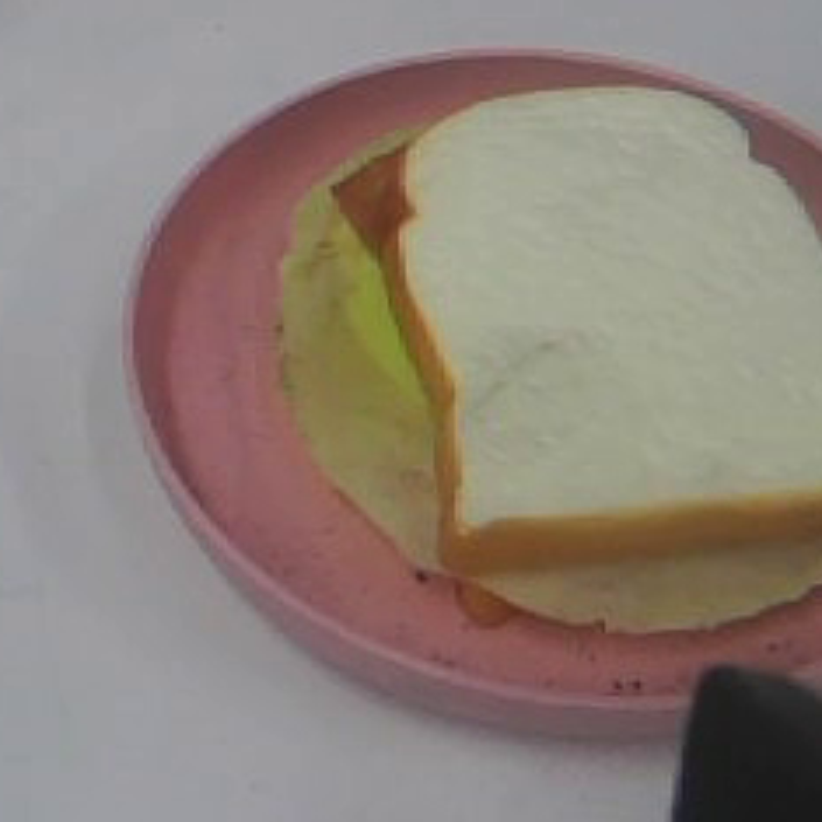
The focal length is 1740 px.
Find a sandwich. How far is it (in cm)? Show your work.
Location: (585, 365)
Edge pixels: (438, 122), (723, 620)
Apparent span = √((723 - 438)² + (620 - 122)²) = 574 px
Actual span ≈ 14.3 cm
Distance = focal length × actual span / apparent span = 1740 × 14.3 / 574 = 43.3 cm
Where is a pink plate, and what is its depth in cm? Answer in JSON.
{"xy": [299, 550], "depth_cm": 42.3}
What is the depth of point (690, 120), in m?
0.452
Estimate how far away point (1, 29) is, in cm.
55.7
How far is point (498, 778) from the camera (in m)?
0.390
